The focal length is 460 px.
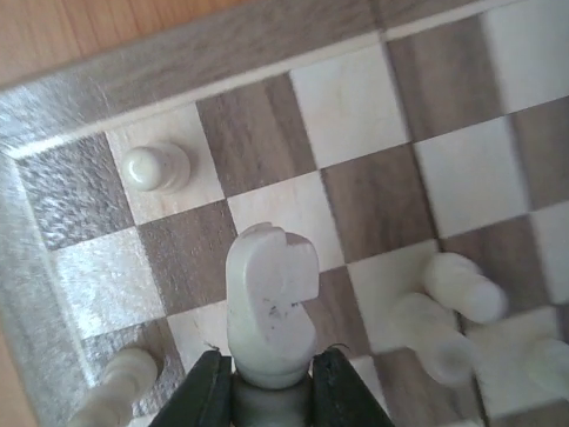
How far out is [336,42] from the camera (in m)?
0.136

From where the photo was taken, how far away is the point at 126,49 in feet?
0.445

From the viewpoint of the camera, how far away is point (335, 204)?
0.142m

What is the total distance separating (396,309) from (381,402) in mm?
33

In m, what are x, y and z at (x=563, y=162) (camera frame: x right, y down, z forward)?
(0.084, -0.015, 0.141)

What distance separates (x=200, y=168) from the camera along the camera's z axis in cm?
14.0

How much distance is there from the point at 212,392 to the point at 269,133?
8.7 cm

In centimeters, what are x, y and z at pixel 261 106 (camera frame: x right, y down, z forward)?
(-0.7, -3.2, 13.8)

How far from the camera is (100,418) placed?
0.375 feet

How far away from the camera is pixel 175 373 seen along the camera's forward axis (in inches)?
5.85

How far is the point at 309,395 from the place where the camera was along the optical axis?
78mm

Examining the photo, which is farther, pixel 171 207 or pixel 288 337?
pixel 171 207

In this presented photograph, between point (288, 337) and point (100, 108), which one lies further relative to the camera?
point (100, 108)

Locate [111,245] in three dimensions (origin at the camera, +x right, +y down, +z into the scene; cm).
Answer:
(-5.5, 1.0, 14.3)

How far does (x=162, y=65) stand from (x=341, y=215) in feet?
0.231

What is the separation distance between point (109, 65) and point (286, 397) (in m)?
0.110

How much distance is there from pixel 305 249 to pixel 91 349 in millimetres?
103

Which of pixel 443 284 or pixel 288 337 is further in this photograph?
pixel 443 284

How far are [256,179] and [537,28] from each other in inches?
3.68

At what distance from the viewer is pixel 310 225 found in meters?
0.142

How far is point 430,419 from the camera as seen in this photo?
0.151 meters
